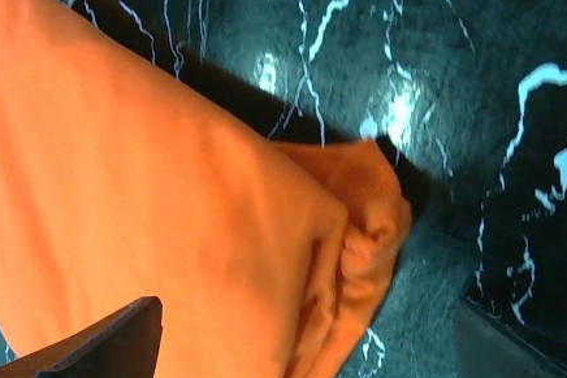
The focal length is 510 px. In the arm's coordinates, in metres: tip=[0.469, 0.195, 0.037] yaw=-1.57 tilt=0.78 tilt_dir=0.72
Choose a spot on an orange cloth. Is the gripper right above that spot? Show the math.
Orange cloth: pixel (104, 187)
Going straight down, the gripper lands at: (313, 302)
Error right in the picture ≈ -0.088 m
Error up in the picture ≈ 0.026 m
Picture right, in the arm's axes = (cos(yaw), sin(yaw)) = (cos(-1.57), sin(-1.57)) = (0.001, -1.000)
Picture up, in the arm's axes = (-sin(yaw), cos(yaw)) = (1.000, 0.001)
Move = error right * picture right + error up * picture up = -0.088 * (0.001, -1.000) + 0.026 * (1.000, 0.001) = (0.026, 0.088) m
Target = tip + move = (0.469, 0.195) + (0.026, 0.088) = (0.495, 0.283) m
Length of the move = sqrt(0.026^2 + 0.088^2) = 0.092 m
Lined up (within 0.02 m)? 0.092 >= 0.02, so no
